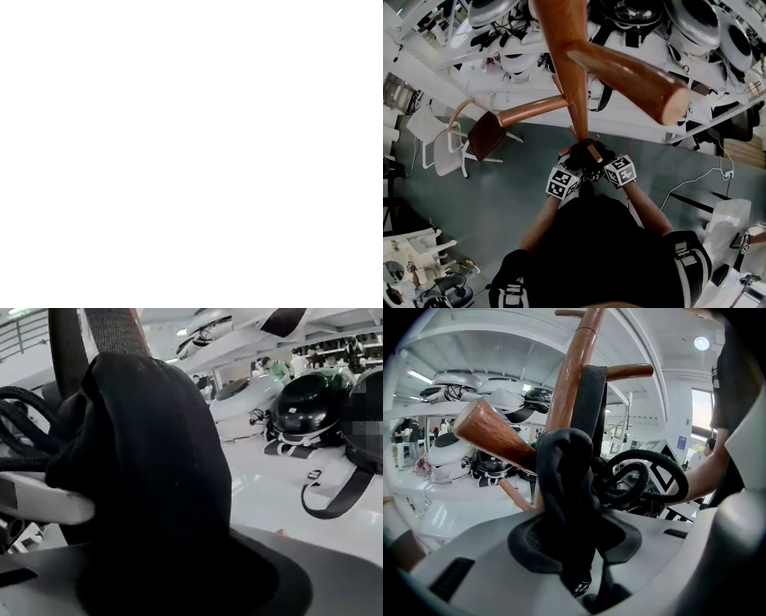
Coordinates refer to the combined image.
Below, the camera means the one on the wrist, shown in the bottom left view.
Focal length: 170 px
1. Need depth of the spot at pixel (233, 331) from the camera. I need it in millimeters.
around 398 mm
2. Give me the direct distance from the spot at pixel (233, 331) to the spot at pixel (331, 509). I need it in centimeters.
around 53.4 cm
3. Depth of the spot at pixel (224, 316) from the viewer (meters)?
around 0.567 m
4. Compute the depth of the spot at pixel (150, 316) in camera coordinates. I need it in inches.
around 33.4 in
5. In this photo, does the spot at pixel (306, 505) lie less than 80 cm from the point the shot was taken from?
yep
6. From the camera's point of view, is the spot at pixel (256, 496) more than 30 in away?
nope
